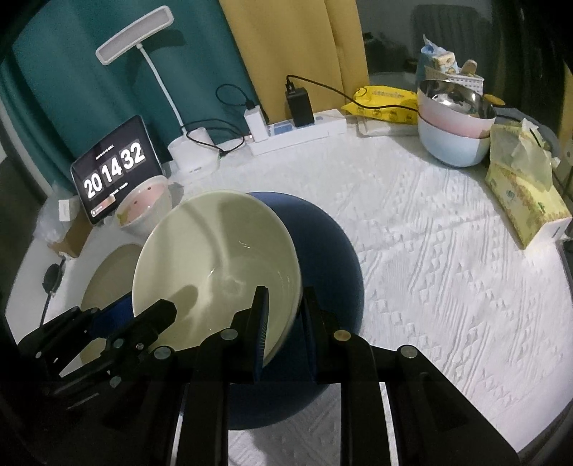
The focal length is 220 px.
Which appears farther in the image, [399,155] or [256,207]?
[399,155]

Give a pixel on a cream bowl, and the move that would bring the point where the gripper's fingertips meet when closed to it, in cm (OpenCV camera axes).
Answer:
[215,251], offset (-5.6, -2.2, 4.3)

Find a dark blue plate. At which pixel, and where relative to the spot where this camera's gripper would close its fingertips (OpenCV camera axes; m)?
(330, 258), offset (0.026, -0.022, -0.004)

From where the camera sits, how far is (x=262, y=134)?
357 millimetres

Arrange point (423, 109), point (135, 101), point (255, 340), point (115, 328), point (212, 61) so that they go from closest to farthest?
point (255, 340) < point (115, 328) < point (423, 109) < point (212, 61) < point (135, 101)

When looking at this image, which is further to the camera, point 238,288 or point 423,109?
point 423,109

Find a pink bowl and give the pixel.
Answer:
[143, 208]

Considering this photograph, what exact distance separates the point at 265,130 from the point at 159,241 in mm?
286

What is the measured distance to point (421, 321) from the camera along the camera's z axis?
147 millimetres

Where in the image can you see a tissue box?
[526, 201]

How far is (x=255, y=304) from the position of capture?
10.1 cm

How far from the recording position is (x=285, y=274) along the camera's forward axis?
0.145 metres

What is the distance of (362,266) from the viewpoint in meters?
0.197

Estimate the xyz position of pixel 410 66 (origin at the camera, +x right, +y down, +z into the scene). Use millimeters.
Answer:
(397, -524, 452)

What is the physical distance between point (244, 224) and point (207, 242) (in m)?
0.037

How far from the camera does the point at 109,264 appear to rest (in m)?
0.254

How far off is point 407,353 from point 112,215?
576mm

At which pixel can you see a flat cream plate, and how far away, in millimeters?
(111, 272), 252 millimeters

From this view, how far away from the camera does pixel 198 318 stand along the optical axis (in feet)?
0.509

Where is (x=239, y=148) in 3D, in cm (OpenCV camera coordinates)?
(-9.1, -17.6, 42.4)

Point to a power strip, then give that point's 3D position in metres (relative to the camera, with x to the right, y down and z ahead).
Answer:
(301, 133), at (0.031, -0.179, 0.362)

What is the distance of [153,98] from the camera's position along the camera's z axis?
0.338 metres

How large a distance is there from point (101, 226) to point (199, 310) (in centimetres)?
46.8
